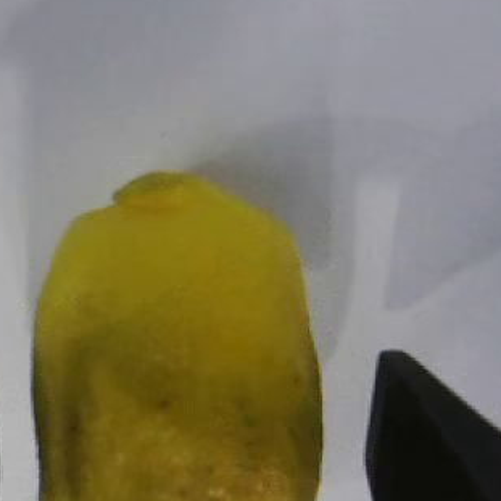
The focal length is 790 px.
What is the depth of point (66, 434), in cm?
10.3
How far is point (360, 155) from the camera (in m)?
0.13
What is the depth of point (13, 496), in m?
0.15
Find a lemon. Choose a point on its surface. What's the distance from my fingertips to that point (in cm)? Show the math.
Where the fingertips would meet: pixel (179, 408), depth ~ 12.1 cm
Lemon: pixel (176, 440), depth ~ 9.8 cm
Forward = object depth - fingertip depth = 9.8 - 12.1 = -2.3 cm
Right of the fingertips ~ 0.0 cm
Down from the fingertips ~ -0.1 cm
Distance = sqrt(forward**2 + right**2 + down**2) = sqrt((-2.3)**2 + 0.0**2 + (-0.1)**2) = 2.3 cm
